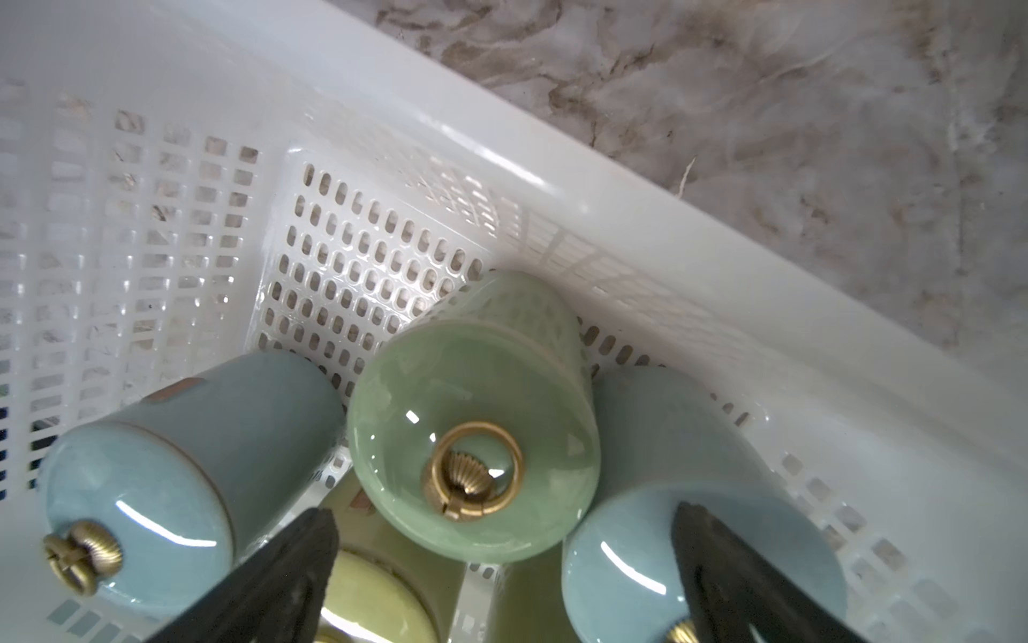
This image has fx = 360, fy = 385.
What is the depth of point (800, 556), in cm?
9.9
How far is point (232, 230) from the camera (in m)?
0.18
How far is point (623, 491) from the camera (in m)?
0.11
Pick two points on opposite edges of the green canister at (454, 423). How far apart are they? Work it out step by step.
Real size ≈ 7.3 cm
Opposite edges: (349, 438), (591, 404)
Size in pixels = √((591 − 349)² + (438 − 404)²) = 244 px
